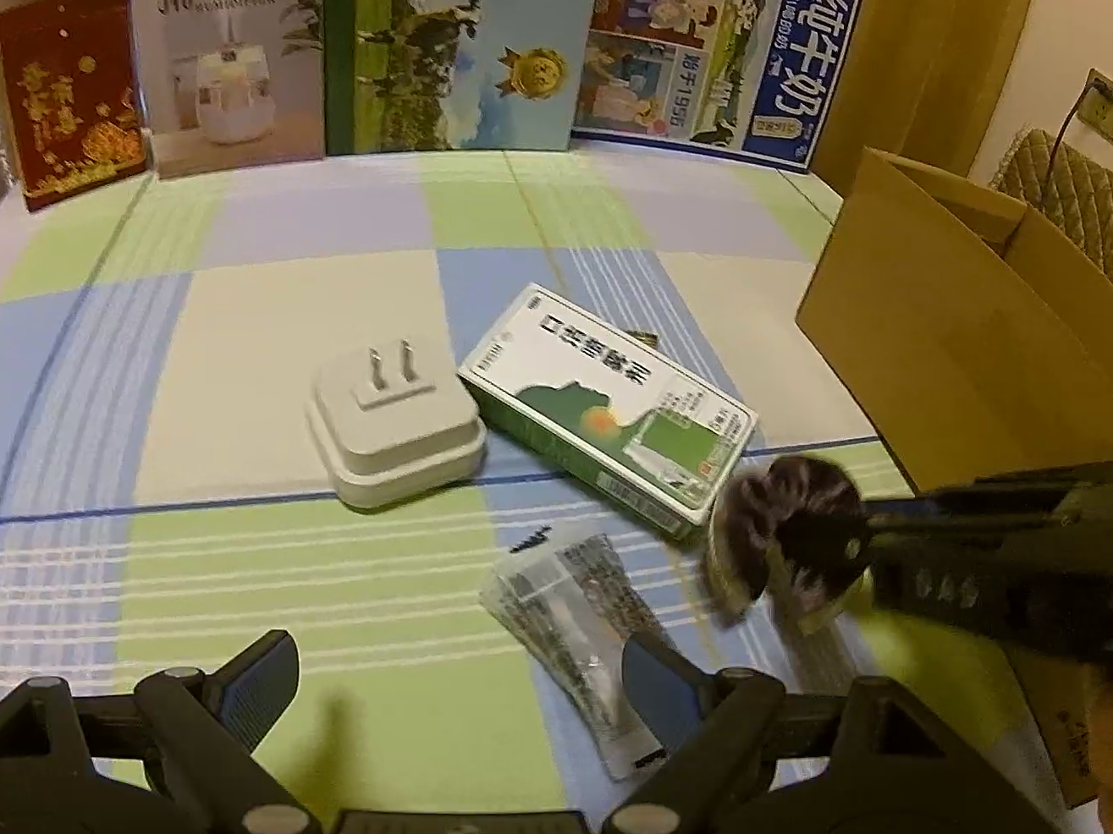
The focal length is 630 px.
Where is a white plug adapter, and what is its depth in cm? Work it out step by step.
Position in the image: (394, 434)
Edge pixels: (316, 447), (470, 395)
Size in pixels = sqrt((470 - 316)**2 + (447 - 395)**2) = 163 px
Actual size ~ 6.3 cm
Distance from the camera = focal length * actual size / size in pixels = 630 * 6.3 / 163 = 24.3 cm
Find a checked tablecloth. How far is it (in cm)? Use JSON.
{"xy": [140, 375], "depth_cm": 27.7}
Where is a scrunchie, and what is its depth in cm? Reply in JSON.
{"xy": [744, 539], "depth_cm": 20.2}
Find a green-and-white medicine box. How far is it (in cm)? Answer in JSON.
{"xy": [606, 408], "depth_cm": 23.7}
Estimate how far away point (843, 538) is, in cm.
17.7
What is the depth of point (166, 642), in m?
0.20
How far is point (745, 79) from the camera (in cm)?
44.6
